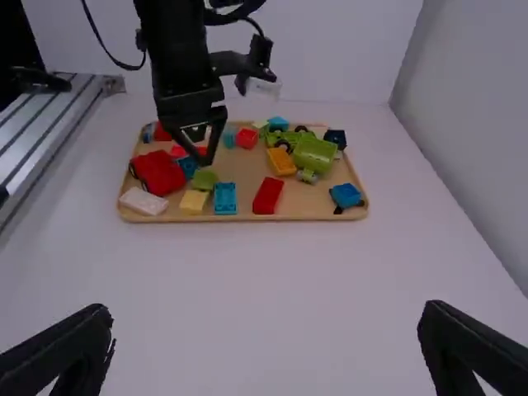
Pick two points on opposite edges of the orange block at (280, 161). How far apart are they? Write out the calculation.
Real span ~ 3.9 cm
Opposite edges: (271, 166), (291, 156)
Apparent span = sqrt((291 - 271)**2 + (166 - 156)**2) = 22 px
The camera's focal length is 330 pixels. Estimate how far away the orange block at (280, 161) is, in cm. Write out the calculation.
Distance from the camera = focal length * real span / apparent span = 330 * 3.9 / 22 = 58.5 cm
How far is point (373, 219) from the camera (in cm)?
49.8
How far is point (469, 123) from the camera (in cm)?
55.3
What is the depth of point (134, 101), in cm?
70.5
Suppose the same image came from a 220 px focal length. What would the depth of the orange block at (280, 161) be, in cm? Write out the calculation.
Distance from the camera = focal length * real span / apparent span = 220 * 3.9 / 22 = 39.0 cm
